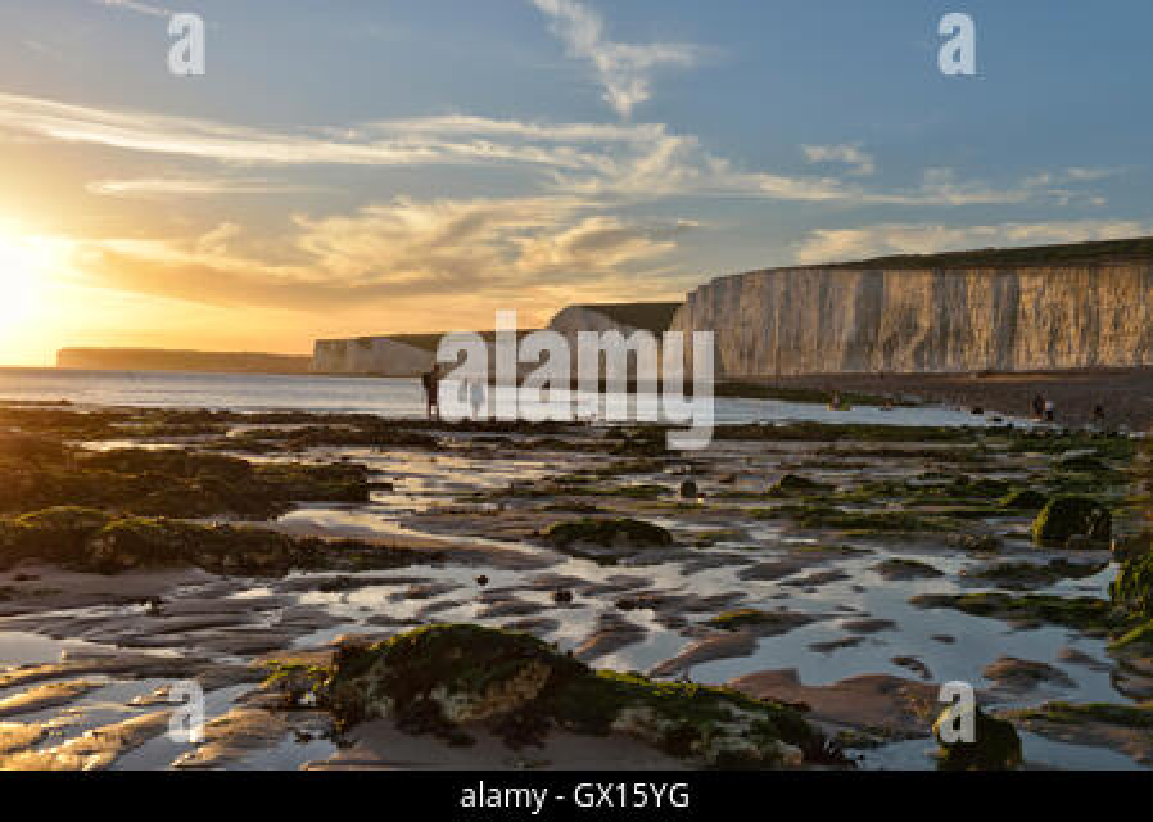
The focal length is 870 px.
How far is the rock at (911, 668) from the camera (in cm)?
718.8
